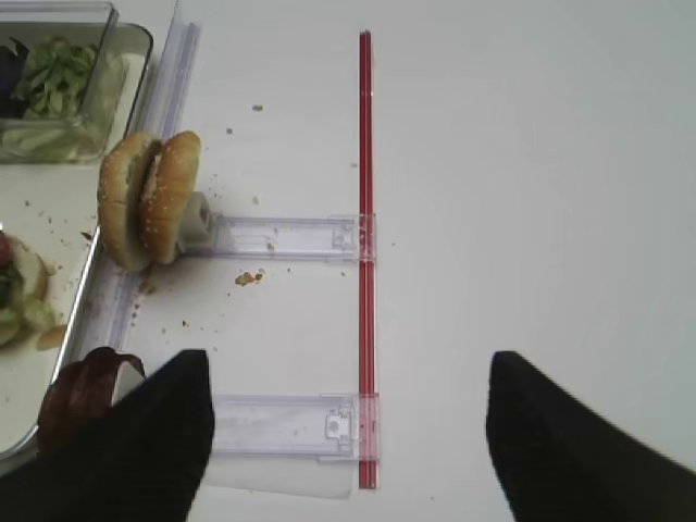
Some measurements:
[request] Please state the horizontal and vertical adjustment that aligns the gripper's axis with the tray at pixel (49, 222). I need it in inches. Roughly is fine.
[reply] Left: 9 in, then down: 2 in.
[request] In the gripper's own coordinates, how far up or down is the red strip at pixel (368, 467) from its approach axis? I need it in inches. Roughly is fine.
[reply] Down: 6 in.
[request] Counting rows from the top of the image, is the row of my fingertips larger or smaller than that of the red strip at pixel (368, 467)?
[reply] Smaller.
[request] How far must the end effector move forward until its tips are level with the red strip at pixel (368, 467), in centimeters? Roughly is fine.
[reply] 14 cm.
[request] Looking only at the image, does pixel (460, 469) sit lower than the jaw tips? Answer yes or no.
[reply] Yes.
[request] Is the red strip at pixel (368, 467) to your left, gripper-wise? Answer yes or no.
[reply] No.
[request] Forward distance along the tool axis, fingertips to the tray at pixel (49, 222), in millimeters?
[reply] 271 mm.
